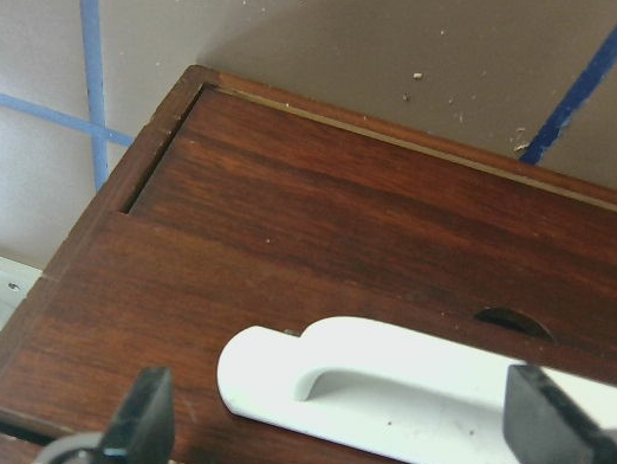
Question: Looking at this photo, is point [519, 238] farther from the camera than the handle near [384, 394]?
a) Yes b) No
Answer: a

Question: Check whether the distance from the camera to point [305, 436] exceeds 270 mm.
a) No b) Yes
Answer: a

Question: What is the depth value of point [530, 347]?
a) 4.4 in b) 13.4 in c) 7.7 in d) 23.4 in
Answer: c

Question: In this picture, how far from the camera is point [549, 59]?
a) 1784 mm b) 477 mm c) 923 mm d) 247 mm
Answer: d

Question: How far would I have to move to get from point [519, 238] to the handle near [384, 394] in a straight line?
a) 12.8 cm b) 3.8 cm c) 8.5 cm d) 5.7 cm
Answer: a

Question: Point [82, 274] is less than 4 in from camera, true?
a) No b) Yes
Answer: a

